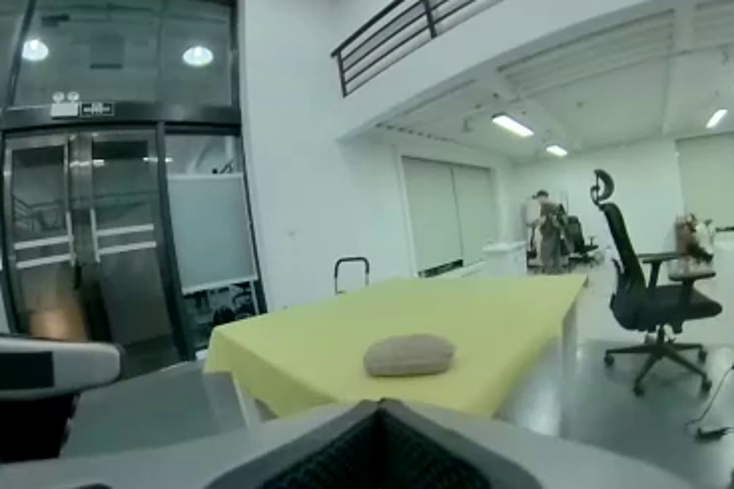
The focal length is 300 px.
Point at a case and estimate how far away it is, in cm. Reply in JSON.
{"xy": [409, 356], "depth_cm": 51.8}
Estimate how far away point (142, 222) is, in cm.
263.4
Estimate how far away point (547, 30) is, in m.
1.784
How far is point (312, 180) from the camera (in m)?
3.647
